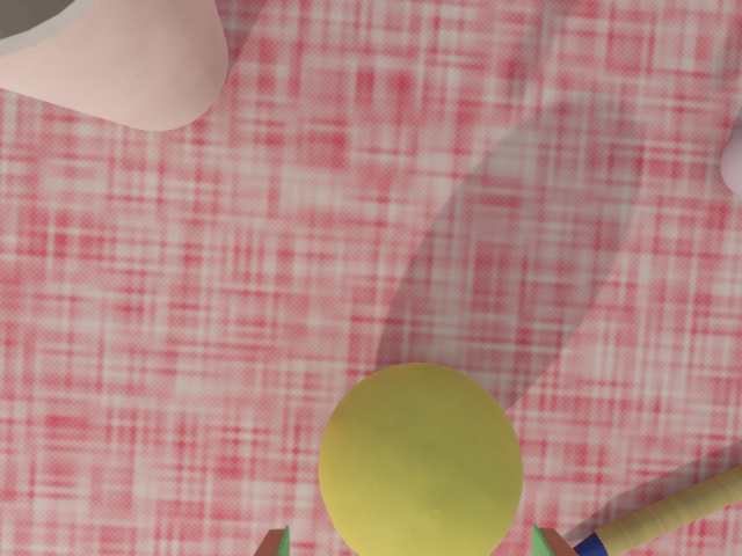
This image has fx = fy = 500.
Q1. Lining up with the spot at (342, 495) — what's the left/right and up/down move for the gripper? Round it.
A1. 2 cm to the left, 0 cm up

Q2. Does aligning the hand with the pen involve moving right? Write 1 for yes and 0 for no.
A2. 1

Q3. Where's the spot at (248, 155) relative to you, gripper frame, all three ways? Round it.
A3. 6 cm to the left, 11 cm up, 8 cm forward

Q4. Is the spot at (602, 495) inside 6 cm of the manipulator's finger tips? Write 1 for yes and 0 for no.
A4. 0

Q5. the ball less than 3 cm from the end effector fingertips
Write 1 for yes and 0 for no.
A5. 1

